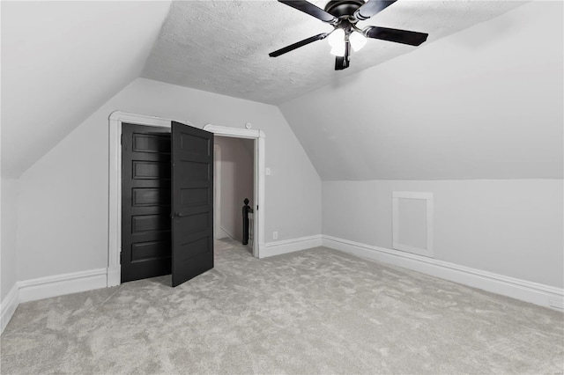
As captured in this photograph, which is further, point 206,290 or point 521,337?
point 206,290

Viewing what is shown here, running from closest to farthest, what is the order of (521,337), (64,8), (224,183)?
(64,8), (521,337), (224,183)

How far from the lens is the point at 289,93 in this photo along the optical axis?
396 cm

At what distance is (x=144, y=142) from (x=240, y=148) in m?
2.64

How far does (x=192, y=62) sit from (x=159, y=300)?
257 cm

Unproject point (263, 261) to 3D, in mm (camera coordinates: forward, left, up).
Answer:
(4195, 282, -1164)

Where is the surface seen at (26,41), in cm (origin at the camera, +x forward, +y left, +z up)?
(101, 96, 55)

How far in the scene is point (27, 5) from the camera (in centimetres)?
85

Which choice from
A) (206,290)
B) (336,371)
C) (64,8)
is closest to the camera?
(64,8)

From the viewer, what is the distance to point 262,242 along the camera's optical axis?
442cm

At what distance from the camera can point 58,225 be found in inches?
116

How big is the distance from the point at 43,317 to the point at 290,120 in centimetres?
396

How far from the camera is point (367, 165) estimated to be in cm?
424

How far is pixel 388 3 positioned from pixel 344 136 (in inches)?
103

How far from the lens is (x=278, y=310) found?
2594mm

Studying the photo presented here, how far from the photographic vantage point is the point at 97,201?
3.16 meters

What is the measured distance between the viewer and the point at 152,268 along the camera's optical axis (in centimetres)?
346

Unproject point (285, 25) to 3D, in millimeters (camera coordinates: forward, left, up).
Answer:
(2234, -26, 1354)

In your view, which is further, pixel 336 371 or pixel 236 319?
pixel 236 319

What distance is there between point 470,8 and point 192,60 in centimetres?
254

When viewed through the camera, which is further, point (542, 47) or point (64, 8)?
point (542, 47)

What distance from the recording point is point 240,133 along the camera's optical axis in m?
4.19

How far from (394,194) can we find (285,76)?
2359 mm
